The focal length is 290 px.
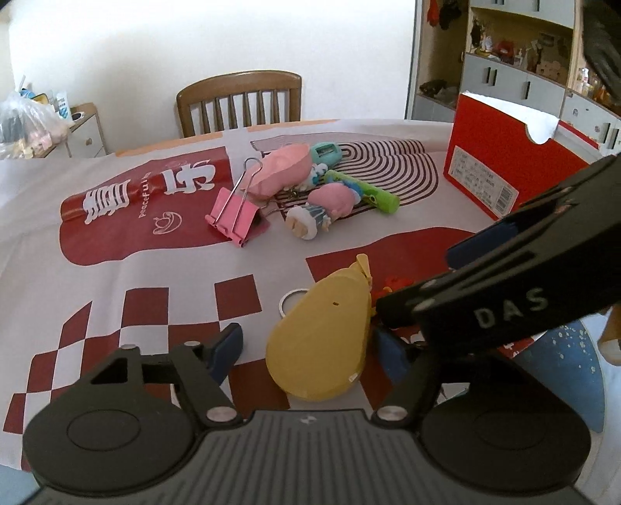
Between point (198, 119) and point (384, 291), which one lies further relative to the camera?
point (198, 119)

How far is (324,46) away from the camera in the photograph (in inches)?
34.62

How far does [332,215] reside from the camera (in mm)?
228

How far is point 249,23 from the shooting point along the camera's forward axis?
743 millimetres

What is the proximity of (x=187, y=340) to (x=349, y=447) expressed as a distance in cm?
13.3

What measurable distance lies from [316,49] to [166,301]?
108.3cm

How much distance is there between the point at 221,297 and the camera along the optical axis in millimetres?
183

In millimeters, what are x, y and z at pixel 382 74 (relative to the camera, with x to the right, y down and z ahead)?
(320, -778, 1021)

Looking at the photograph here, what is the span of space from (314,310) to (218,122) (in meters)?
1.000

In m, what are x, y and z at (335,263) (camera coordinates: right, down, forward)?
(0.020, 0.003, 0.206)

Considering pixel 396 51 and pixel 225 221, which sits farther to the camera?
pixel 396 51

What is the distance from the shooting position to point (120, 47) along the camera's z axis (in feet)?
2.071

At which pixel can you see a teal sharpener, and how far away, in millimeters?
(325,152), 305 millimeters

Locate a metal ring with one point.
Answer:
(289, 301)

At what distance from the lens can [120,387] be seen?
0.198 ft

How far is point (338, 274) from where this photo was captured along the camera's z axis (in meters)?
0.161

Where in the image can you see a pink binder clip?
(232,217)

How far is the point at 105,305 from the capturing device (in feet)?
0.545

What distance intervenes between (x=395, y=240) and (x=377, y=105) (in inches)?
44.57

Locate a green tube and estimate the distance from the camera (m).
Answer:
(369,190), 0.246 m

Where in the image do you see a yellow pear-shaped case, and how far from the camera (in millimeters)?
(322, 334), 137 millimeters

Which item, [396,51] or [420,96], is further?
[420,96]

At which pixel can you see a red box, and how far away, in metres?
(504, 163), 0.223 metres
